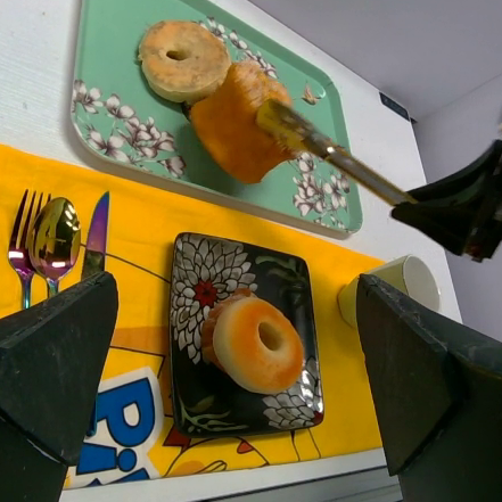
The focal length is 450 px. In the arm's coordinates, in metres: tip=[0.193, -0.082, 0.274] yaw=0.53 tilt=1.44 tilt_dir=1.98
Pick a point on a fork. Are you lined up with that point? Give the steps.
Fork: at (17, 254)
Where the gripper would land if lowered vertically: (8, 387)
Error right in the picture ≈ -0.020 m (measured parallel to the ground, though from here the point appears right of the landing spot)
Error up in the picture ≈ 0.099 m
Picture right, in the arm's axes = (cos(yaw), sin(yaw)) = (cos(0.53), sin(0.53)) = (0.863, 0.506)
Picture up, in the arm's axes = (-sin(yaw), cos(yaw)) = (-0.506, 0.863)
Move = error right · picture right + error up · picture up = -0.020 · (0.863, 0.506) + 0.099 · (-0.506, 0.863) = (-0.067, 0.075) m
Target = tip + move = (0.193, -0.082) + (-0.067, 0.075) = (0.126, -0.007) m
Distance to move = √((-0.067)² + 0.075²) = 0.101 m
Lined up (within 0.02 m)? 0.101 ≥ 0.02, so no
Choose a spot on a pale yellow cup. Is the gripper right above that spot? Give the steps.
Pale yellow cup: at (408, 273)
Where the gripper would land if lowered vertically: (8, 387)
Error right in the picture ≈ 0.386 m
Error up in the picture ≈ 0.166 m
Picture right, in the arm's axes = (cos(yaw), sin(yaw)) = (cos(0.53), sin(0.53)) = (0.863, 0.506)
Picture up, in the arm's axes = (-sin(yaw), cos(yaw)) = (-0.506, 0.863)
Move = error right · picture right + error up · picture up = 0.386 · (0.863, 0.506) + 0.166 · (-0.506, 0.863) = (0.249, 0.339) m
Target = tip + move = (0.193, -0.082) + (0.249, 0.339) = (0.442, 0.257) m
Distance to move = √(0.249² + 0.339²) = 0.421 m
Lined up (within 0.02 m)? 0.421 ≥ 0.02, so no
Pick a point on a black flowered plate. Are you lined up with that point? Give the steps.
Black flowered plate: at (212, 408)
Where the gripper would land if lowered vertically: (8, 387)
Error right in the picture ≈ 0.174 m
Error up in the picture ≈ 0.001 m
Picture right, in the arm's axes = (cos(yaw), sin(yaw)) = (cos(0.53), sin(0.53)) = (0.863, 0.506)
Picture up, in the arm's axes = (-sin(yaw), cos(yaw)) = (-0.506, 0.863)
Move = error right · picture right + error up · picture up = 0.174 · (0.863, 0.506) + 0.001 · (-0.506, 0.863) = (0.150, 0.089) m
Target = tip + move = (0.193, -0.082) + (0.150, 0.089) = (0.343, 0.007) m
Distance to move = √(0.150² + 0.089²) = 0.174 m
Lined up (within 0.02 m)? 0.174 ≥ 0.02, so no
